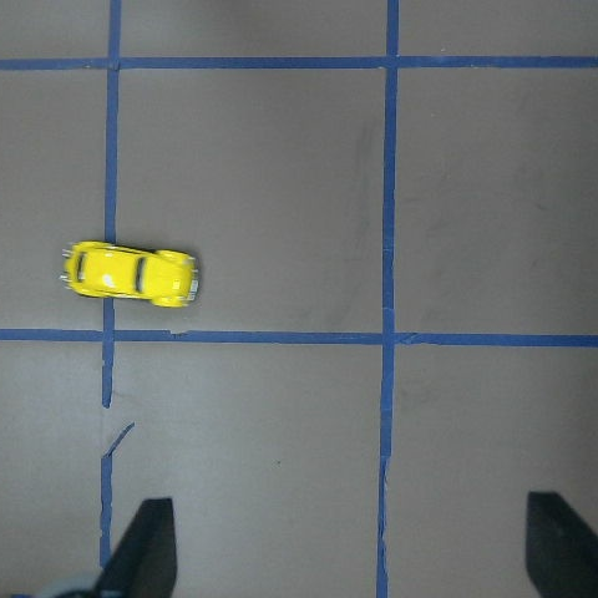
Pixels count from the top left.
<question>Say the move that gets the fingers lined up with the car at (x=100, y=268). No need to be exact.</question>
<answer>0.19 m left, 0.05 m up.</answer>
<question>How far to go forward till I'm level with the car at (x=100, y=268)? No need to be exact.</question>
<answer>0.33 m.</answer>
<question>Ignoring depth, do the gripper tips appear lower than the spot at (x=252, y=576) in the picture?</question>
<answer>No.</answer>
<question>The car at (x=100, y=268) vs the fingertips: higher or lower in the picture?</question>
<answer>Higher.</answer>
